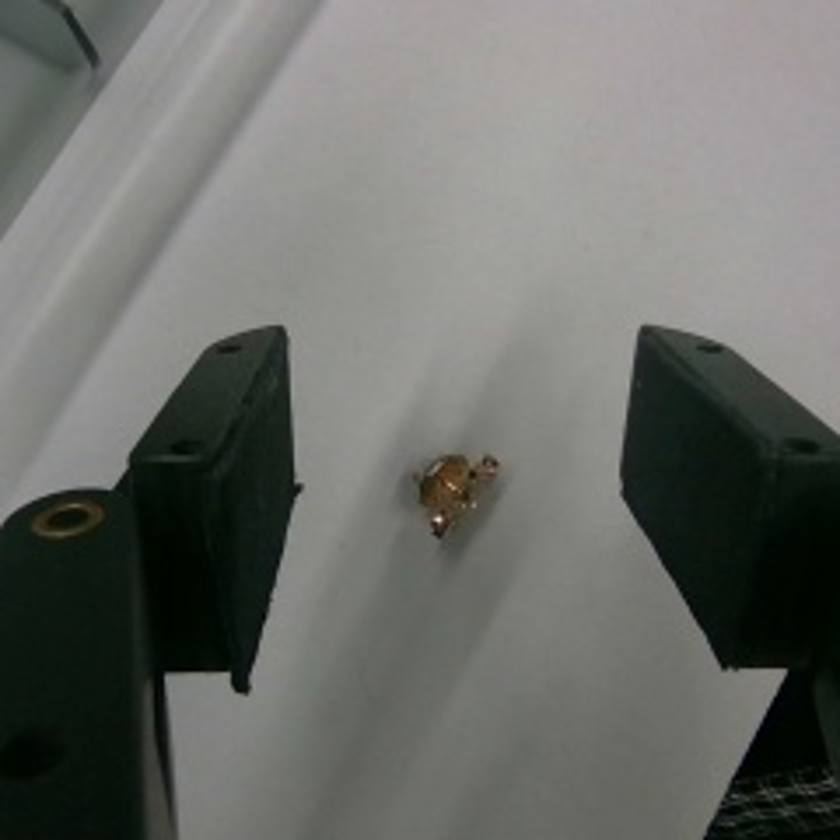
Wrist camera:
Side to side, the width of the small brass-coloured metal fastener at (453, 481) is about 1.5 cm.
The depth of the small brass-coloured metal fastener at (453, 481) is 12.9 cm.
